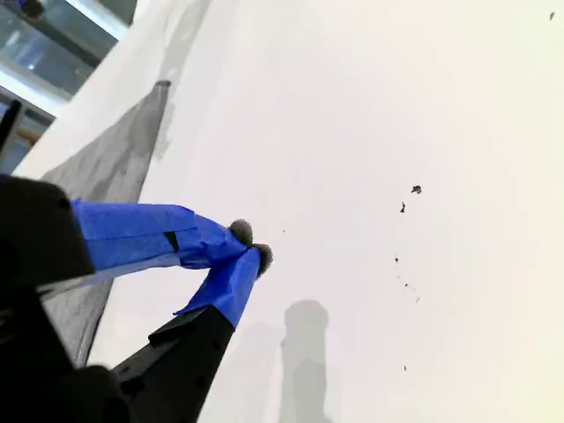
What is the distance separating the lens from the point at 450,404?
0.375ft

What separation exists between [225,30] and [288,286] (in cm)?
31.1

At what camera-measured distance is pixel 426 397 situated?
0.120m

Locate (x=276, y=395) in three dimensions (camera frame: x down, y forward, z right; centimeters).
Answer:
(7.3, 15.7, -0.4)

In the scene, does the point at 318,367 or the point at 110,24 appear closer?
the point at 318,367

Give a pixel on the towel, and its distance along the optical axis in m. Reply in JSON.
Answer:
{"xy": [115, 168], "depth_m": 0.440}

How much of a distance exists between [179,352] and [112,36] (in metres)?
3.849

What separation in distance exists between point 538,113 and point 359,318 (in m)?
0.094

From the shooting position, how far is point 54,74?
3213mm

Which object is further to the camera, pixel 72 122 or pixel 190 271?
pixel 72 122

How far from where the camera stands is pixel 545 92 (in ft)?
0.450

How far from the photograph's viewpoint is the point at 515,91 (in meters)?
0.146

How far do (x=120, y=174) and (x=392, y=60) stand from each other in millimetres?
316

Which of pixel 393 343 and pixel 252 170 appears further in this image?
pixel 252 170

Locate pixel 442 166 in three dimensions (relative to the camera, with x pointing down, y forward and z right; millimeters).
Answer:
(-17, 152, 60)

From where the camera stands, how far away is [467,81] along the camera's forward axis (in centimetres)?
16.2

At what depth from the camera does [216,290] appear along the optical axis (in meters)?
0.110

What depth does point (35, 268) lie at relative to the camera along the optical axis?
6.4cm
